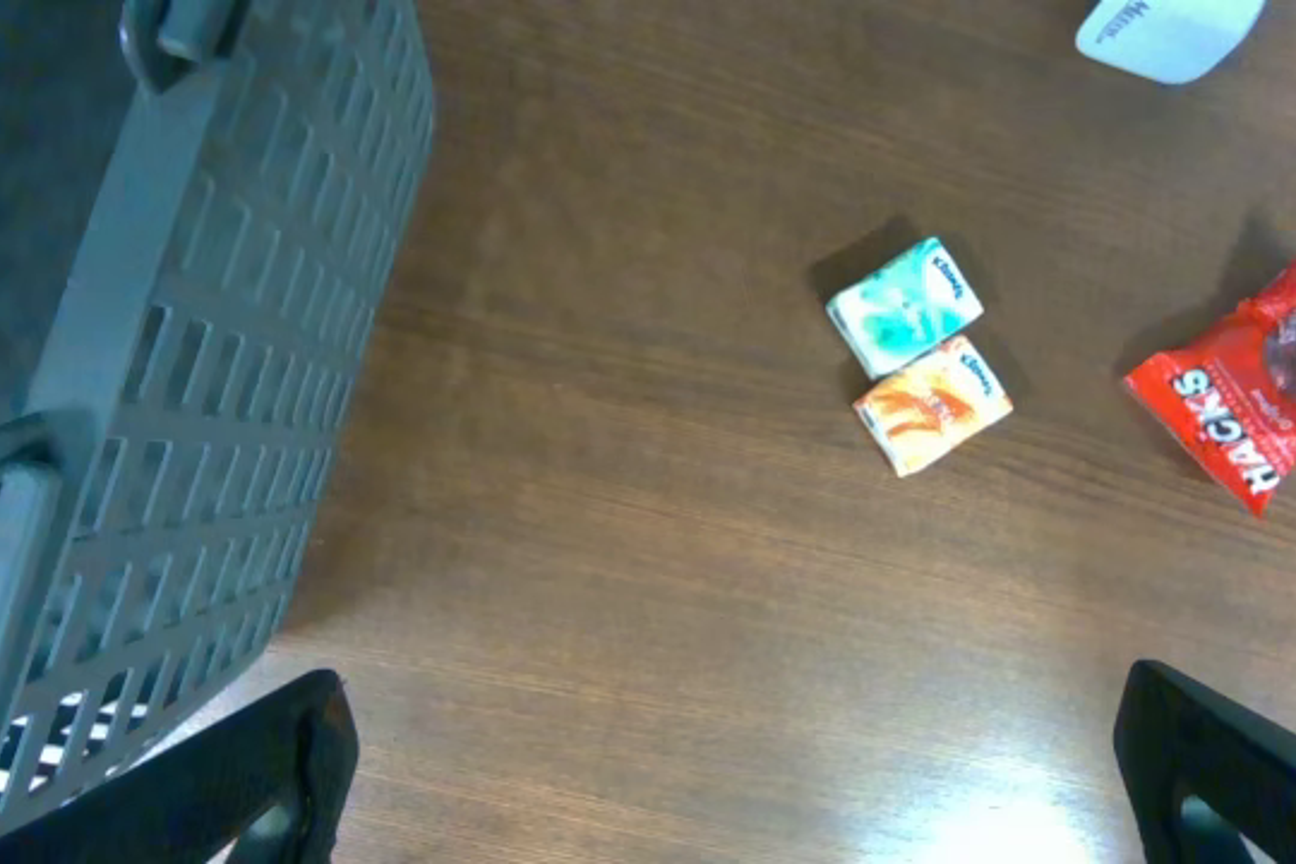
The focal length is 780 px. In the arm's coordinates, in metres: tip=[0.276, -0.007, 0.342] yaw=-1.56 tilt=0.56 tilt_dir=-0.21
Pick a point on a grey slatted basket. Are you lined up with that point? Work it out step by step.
Grey slatted basket: pixel (159, 478)
Going straight down, the gripper lands at: (654, 545)
Error right in the picture ≈ -0.150 m
Error up in the picture ≈ 0.031 m
Picture right, in the arm's axes = (cos(yaw), sin(yaw)) = (cos(-1.56), sin(-1.56)) = (0.011, -1.000)
Picture up, in the arm's axes = (-sin(yaw), cos(yaw)) = (1.000, 0.011)
Move = error right × picture right + error up × picture up = -0.150 × (0.011, -1.000) + 0.031 × (1.000, 0.011) = (0.029, 0.150) m
New position = tip + move = (0.276, -0.007) + (0.029, 0.150) = (0.305, 0.143) m
Distance to move = √(0.029² + 0.150²) = 0.153 m
Lined up (within 0.02 m)? 0.153 ≥ 0.02, so no
